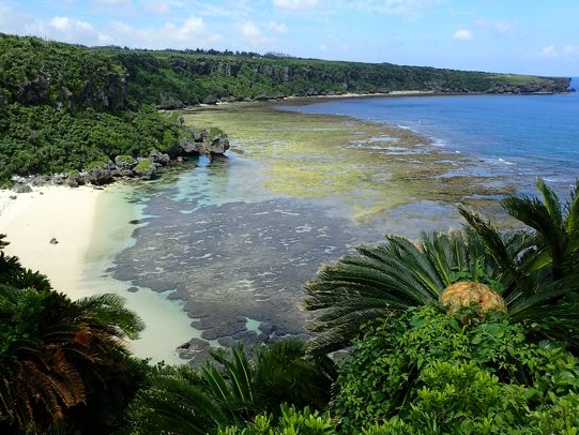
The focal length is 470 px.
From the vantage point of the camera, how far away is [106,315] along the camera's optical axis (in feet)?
35.3

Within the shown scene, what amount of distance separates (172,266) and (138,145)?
31.2 meters

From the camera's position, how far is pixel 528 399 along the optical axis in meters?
5.23

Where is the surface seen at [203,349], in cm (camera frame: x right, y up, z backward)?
(-327, -505, -1795)

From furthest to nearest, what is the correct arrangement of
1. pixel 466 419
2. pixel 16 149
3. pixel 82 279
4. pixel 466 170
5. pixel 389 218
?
1. pixel 466 170
2. pixel 16 149
3. pixel 389 218
4. pixel 82 279
5. pixel 466 419

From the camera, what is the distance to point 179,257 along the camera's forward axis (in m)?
26.5

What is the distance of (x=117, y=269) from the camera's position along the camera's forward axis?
24535 mm

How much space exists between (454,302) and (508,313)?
50.1 inches

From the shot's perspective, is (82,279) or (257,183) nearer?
(82,279)

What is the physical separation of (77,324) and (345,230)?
22.8m

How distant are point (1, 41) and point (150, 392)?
66.2 metres

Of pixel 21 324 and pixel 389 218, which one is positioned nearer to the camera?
pixel 21 324

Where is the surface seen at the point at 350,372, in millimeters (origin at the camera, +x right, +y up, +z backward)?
(884, -2249, -6929)

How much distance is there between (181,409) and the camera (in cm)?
781

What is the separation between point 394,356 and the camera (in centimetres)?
663

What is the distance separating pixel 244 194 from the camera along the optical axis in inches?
1595

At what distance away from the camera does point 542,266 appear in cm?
939

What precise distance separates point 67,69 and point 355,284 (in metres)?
59.5

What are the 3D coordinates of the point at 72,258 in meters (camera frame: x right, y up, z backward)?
(-11.77, -2.23, -25.17)

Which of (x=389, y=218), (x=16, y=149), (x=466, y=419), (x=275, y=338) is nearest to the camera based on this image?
(x=466, y=419)

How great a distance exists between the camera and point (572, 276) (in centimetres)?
856

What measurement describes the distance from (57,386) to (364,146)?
61.2 meters
